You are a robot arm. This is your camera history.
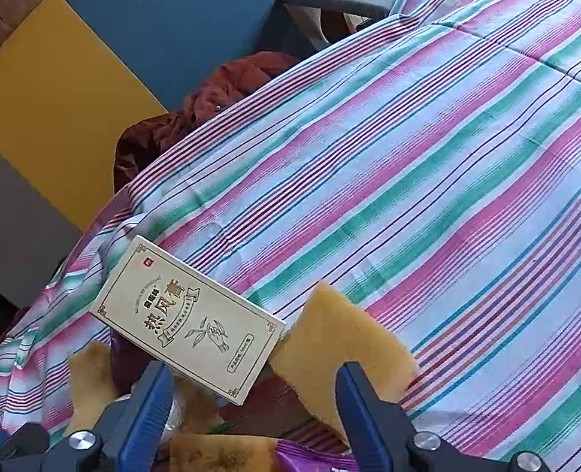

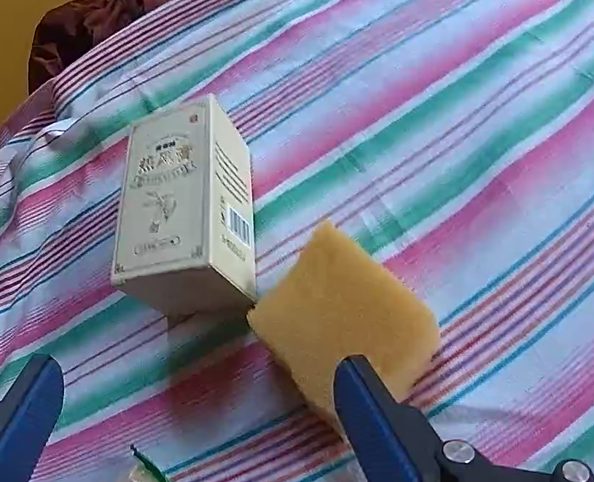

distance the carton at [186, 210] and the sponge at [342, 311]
81 millimeters.
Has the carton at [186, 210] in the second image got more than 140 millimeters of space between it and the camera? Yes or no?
Yes.
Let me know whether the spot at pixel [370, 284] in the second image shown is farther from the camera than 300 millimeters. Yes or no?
No.
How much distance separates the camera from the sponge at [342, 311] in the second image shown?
166 millimeters.
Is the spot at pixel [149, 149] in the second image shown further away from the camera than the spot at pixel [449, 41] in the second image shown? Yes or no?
No.
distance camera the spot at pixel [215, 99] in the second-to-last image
489 millimeters.
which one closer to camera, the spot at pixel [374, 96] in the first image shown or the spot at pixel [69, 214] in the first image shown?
The spot at pixel [374, 96] in the first image shown.
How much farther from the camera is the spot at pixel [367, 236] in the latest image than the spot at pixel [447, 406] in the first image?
56 millimeters.
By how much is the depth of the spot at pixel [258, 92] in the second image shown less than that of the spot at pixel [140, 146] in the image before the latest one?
277 millimeters.
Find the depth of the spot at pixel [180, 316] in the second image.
226 millimeters.
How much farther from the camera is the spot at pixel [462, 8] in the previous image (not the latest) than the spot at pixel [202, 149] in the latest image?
151 millimeters.
